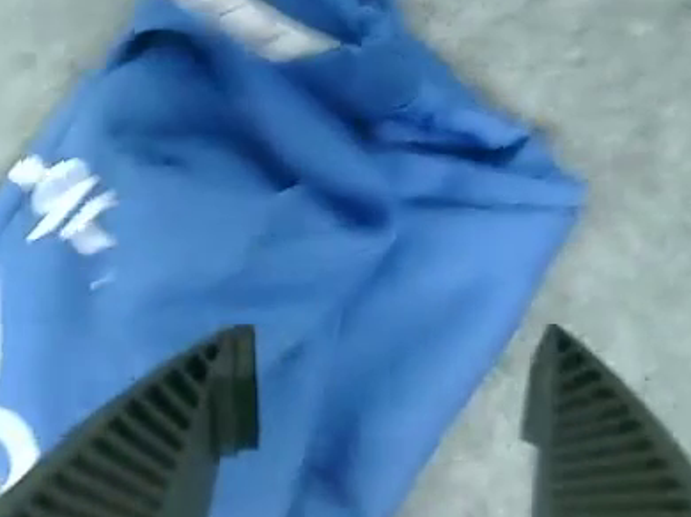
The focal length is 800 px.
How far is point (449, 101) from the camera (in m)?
0.208
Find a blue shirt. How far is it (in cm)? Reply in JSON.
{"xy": [252, 229], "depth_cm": 19.8}
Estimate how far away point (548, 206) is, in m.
0.206
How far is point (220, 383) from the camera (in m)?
0.117
